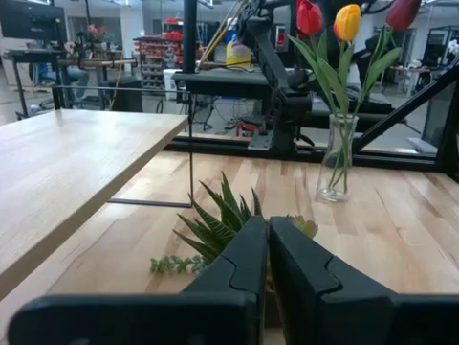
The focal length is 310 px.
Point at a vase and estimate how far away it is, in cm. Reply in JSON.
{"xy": [331, 190], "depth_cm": 58.2}
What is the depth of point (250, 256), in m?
0.074
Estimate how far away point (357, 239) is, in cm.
45.3
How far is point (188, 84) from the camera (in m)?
1.129
